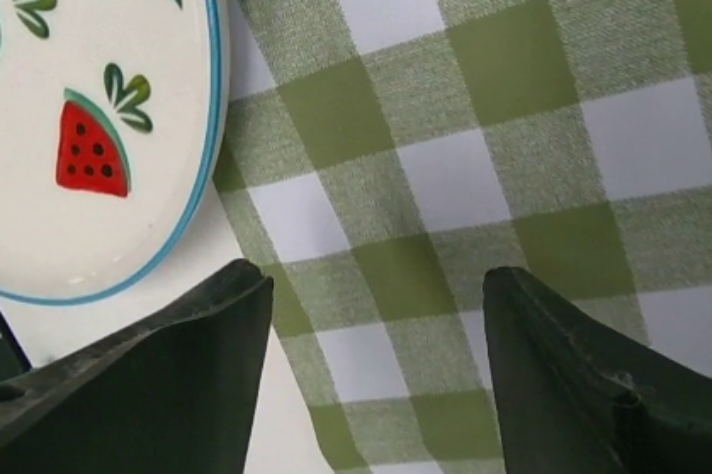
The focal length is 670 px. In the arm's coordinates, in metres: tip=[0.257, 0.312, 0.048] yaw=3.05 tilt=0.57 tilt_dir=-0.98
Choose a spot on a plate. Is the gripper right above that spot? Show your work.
Plate: pixel (36, 34)
Going straight down, the gripper lands at: (422, 214)
Gap right in the picture: about -0.122 m
Gap up in the picture: about 0.038 m
Picture right, in the arm's axes = (cos(yaw), sin(yaw)) = (cos(3.05), sin(3.05)) = (-0.996, 0.091)
Picture up, in the arm's axes = (-sin(yaw), cos(yaw)) = (-0.091, -0.996)
Move = gap right * picture right + gap up * picture up = -0.122 * (-0.996, 0.091) + 0.038 * (-0.091, -0.996) = (0.118, -0.049) m
New position = tip + move = (0.257, 0.312) + (0.118, -0.049) = (0.375, 0.263) m
Distance to move = sqrt(0.118^2 + (-0.049)^2) = 0.128 m
Lined up (within 0.02 m)? 0.128 >= 0.02, so no
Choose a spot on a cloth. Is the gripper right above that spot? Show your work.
Cloth: pixel (598, 39)
Going straight down, the gripper lands at: (422, 214)
Gap right in the picture: about 0.039 m
Gap up in the picture: about 0.049 m
Picture right, in the arm's axes = (cos(yaw), sin(yaw)) = (cos(3.05), sin(3.05)) = (-0.996, 0.091)
Picture up, in the arm's axes = (-sin(yaw), cos(yaw)) = (-0.091, -0.996)
Move = gap right * picture right + gap up * picture up = 0.039 * (-0.996, 0.091) + 0.049 * (-0.091, -0.996) = (-0.043, -0.045) m
New position = tip + move = (0.257, 0.312) + (-0.043, -0.045) = (0.214, 0.267) m
Distance to move = sqrt((-0.043)^2 + (-0.045)^2) = 0.062 m
Lined up (within 0.02 m)? 0.062 >= 0.02, so no
